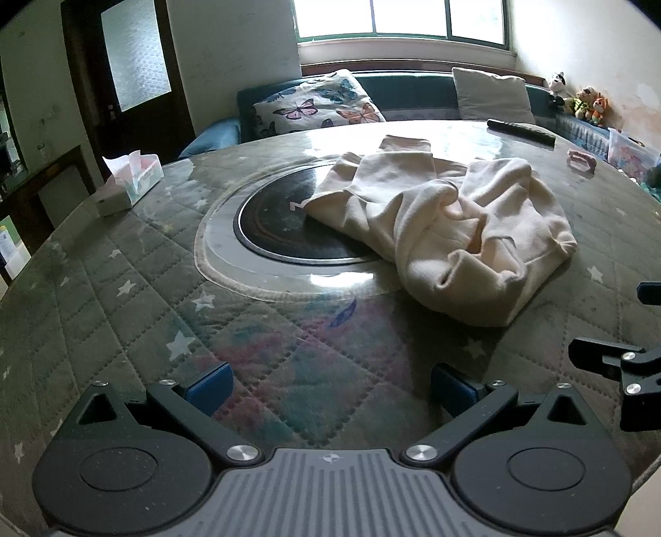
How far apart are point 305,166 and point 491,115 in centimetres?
182.1

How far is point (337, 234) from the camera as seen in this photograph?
0.914 ft

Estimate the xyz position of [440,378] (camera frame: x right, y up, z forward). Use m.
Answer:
(0.049, -0.039, 0.129)

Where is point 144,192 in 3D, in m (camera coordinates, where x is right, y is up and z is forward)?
(-0.322, 0.168, 0.437)

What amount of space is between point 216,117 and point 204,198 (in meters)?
1.73

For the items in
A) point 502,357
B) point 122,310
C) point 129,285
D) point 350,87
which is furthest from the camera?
point 350,87

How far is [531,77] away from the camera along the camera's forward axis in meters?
1.73

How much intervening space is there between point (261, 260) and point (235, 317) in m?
0.07

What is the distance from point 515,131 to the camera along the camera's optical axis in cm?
51.8

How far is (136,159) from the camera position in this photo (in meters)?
0.40

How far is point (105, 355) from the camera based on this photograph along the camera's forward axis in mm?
194

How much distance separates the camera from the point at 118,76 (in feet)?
4.92

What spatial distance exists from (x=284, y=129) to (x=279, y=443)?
1535 millimetres

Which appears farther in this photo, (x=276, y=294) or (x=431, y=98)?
(x=431, y=98)

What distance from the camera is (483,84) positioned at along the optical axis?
1469mm

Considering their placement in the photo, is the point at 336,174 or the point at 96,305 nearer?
the point at 96,305

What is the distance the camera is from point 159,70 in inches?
63.30

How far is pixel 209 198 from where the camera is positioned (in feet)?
1.24

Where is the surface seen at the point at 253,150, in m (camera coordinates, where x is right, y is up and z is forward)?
(-0.150, 0.267, 0.526)

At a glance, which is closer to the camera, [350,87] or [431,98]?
[350,87]

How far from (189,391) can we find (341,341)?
4.16 inches

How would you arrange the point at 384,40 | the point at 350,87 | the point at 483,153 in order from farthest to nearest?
the point at 384,40, the point at 350,87, the point at 483,153

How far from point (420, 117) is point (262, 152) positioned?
159.8 centimetres
